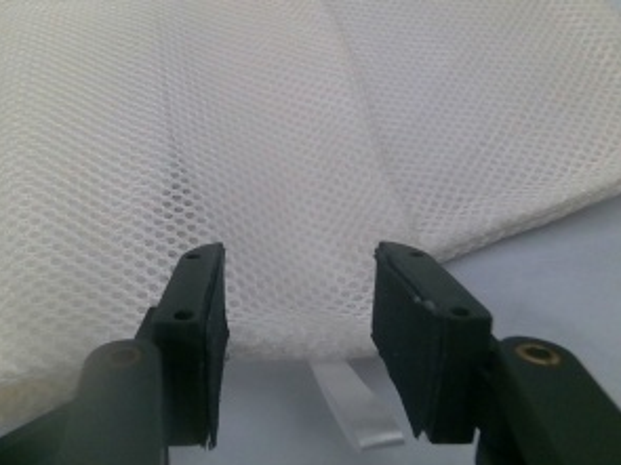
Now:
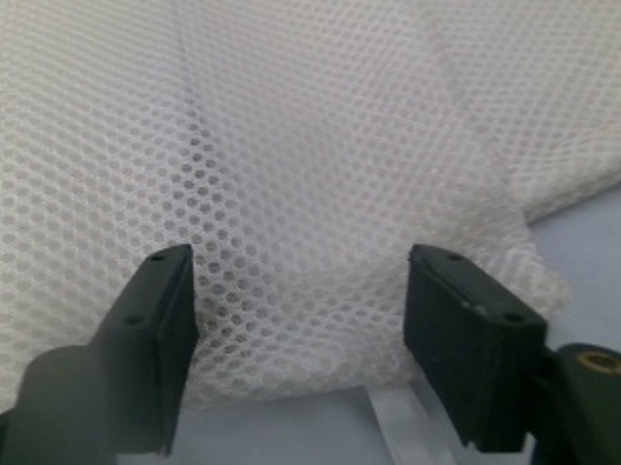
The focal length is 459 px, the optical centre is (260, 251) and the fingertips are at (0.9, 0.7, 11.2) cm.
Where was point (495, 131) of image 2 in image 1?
[414, 192]
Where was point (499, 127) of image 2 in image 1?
[417, 189]
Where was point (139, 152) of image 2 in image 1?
[127, 178]
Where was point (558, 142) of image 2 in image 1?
[460, 204]
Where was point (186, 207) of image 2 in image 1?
[167, 225]
